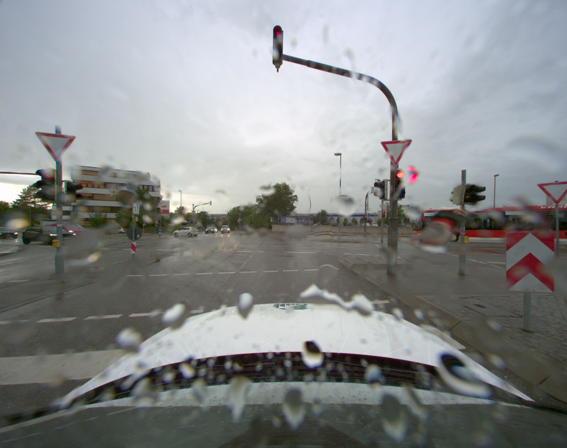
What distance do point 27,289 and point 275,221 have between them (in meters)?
44.0

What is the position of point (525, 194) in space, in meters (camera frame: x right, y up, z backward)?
(8.33, 0.99, -7.44)

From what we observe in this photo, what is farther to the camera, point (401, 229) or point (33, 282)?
point (401, 229)

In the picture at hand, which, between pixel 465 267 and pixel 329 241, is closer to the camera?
pixel 465 267

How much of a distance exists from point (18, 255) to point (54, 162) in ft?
38.0

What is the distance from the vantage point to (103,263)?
324 inches

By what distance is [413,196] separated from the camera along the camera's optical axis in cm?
616

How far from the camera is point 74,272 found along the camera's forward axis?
6542 mm

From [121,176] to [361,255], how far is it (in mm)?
69603

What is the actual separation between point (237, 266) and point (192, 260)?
304 centimetres

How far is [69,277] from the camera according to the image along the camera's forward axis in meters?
6.36

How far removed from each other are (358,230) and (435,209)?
14838mm

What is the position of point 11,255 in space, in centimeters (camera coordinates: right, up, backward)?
(-1602, -187, -1233)

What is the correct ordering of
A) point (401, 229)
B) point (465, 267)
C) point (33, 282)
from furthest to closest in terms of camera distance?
1. point (401, 229)
2. point (33, 282)
3. point (465, 267)

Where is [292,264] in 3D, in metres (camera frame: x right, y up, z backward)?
(0.19, -1.55, -8.06)

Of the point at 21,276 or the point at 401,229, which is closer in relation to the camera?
the point at 21,276

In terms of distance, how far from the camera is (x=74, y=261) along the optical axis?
1011 centimetres

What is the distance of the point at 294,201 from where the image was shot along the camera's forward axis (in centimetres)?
5223

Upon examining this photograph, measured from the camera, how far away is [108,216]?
5663 centimetres

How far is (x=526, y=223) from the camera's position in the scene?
1756 centimetres

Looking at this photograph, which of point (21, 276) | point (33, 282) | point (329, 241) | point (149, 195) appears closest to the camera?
point (33, 282)

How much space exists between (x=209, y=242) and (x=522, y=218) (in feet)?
95.8

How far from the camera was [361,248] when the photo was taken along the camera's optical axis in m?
13.9
